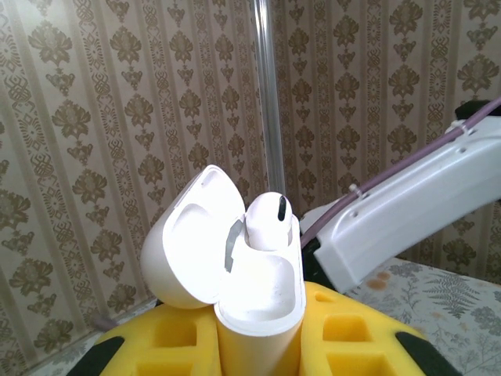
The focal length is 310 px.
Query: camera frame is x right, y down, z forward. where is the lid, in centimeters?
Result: [-1.6, 1.3, 7.0]
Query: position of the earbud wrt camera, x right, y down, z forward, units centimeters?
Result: [0.5, 0.8, 9.4]
